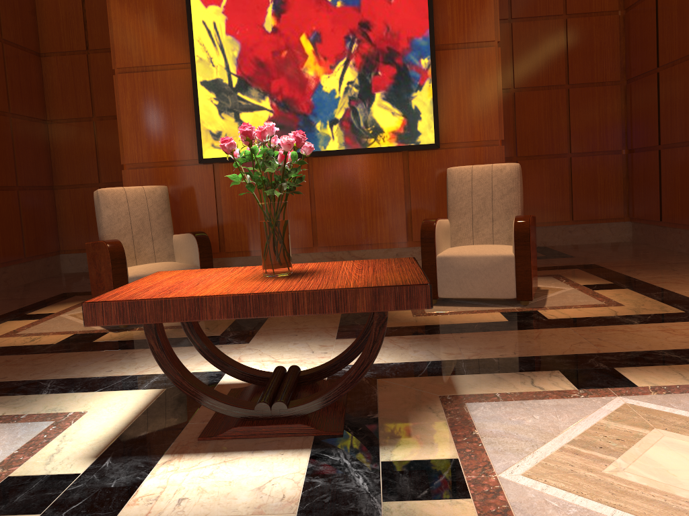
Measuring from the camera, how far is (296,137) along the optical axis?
2.23 meters

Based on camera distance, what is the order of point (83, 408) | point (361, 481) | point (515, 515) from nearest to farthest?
point (515, 515)
point (361, 481)
point (83, 408)

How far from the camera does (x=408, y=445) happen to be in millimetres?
1969

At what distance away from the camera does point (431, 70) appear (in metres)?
4.81

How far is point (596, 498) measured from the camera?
1.58 metres

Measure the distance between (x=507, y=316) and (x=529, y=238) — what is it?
1.84 feet

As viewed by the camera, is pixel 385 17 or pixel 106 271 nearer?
pixel 106 271

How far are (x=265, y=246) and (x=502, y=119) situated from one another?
324 centimetres

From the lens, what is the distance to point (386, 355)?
302 cm

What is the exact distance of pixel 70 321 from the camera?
439cm

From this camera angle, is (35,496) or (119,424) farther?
(119,424)

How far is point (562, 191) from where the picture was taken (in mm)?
7063

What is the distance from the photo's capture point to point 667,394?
2.27 meters

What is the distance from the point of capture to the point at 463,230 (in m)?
4.43

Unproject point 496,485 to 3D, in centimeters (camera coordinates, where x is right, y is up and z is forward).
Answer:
(43, -71, 168)

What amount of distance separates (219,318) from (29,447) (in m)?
0.88

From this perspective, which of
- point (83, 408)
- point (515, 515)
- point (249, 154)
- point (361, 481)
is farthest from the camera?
point (83, 408)

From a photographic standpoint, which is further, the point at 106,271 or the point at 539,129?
the point at 539,129

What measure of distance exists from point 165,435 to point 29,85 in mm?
6132

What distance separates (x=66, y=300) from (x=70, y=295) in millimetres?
310

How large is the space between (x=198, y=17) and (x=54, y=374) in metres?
3.09

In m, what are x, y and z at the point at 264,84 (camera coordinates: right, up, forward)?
(-0.65, 1.22, 4.88)

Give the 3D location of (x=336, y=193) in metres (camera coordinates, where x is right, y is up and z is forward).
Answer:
(-0.07, 0.34, 5.00)
